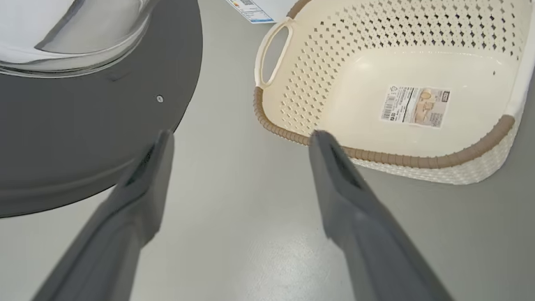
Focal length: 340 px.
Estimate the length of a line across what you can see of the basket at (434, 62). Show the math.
True span ≈ 30.3 cm
Edges: (274, 26), (528, 84)
Span in pixels = sqrt((528 - 274)^2 + (84 - 26)^2) = 261 px
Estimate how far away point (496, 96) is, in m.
0.41
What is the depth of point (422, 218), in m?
0.41
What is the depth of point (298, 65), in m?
0.52
